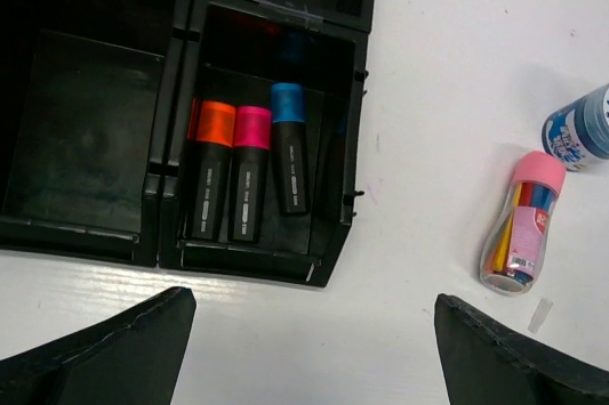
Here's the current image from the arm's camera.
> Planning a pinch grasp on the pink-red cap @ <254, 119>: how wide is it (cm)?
2.6 centimetres.
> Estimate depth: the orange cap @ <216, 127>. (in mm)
338 millimetres.
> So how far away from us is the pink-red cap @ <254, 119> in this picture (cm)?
34.6 centimetres.
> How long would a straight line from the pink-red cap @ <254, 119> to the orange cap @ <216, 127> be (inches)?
1.2 inches.
